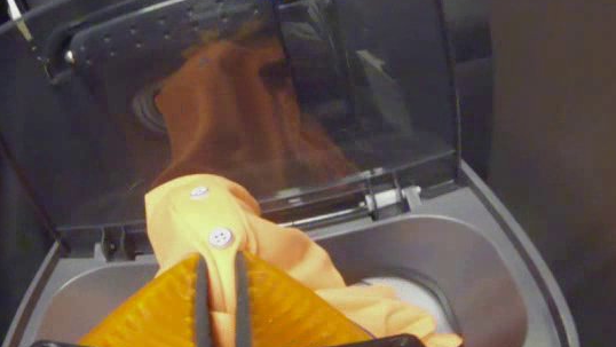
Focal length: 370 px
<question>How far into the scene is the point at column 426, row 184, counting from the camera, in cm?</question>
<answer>28.6 centimetres</answer>
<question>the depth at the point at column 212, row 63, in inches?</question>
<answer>8.6 inches</answer>
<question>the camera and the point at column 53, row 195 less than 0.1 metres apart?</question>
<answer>No</answer>
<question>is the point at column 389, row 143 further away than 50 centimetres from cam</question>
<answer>No</answer>
